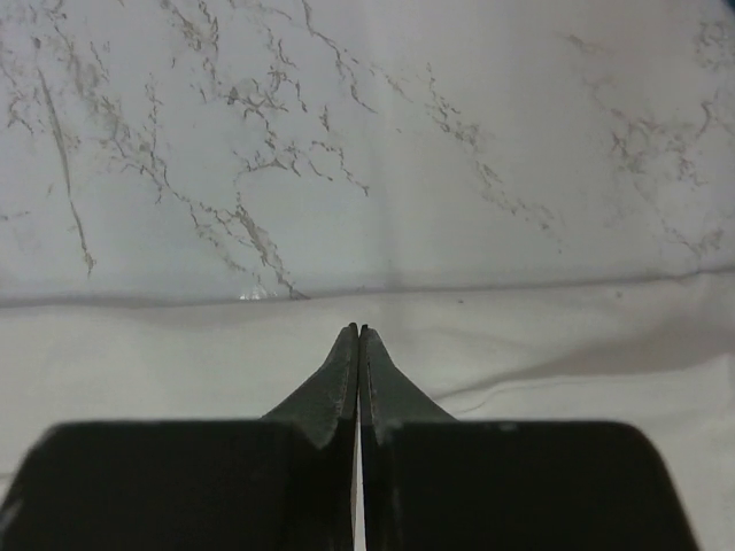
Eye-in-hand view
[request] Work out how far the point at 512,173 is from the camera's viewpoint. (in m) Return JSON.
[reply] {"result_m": 0.185}
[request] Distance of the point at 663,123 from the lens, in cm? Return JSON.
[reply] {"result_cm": 18.0}
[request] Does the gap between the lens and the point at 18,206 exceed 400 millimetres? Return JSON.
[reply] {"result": false}
